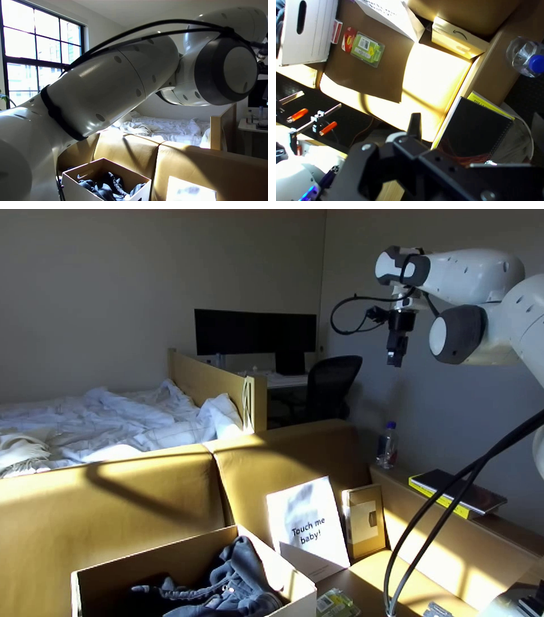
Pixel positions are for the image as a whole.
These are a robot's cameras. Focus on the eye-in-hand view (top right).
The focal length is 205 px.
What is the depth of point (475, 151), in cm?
58.1
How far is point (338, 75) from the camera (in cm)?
87.3
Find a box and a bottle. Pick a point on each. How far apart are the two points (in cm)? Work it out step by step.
Box: at (315, 36), depth ≈ 73.6 cm
Bottle: at (525, 55), depth ≈ 37.3 cm
Gap across the image ≈ 62.4 cm
Depth gap = 73.6 - 37.3 = 36.3 cm
Distance = √(gap across the image² + depth gap²) = √(62.4² + 36.3²) = 72.2 cm
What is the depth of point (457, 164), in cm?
8.8
